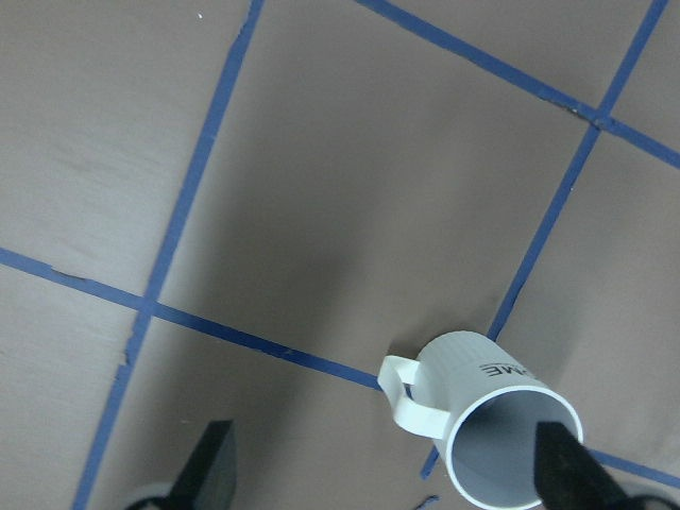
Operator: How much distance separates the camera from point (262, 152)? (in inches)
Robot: about 12.7in
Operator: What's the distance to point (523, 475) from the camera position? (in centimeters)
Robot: about 31.6cm
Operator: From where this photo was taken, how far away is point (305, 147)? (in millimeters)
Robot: about 324mm
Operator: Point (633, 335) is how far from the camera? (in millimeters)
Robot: about 390mm
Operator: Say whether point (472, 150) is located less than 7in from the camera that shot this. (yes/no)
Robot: no
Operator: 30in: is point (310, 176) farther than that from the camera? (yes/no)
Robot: no
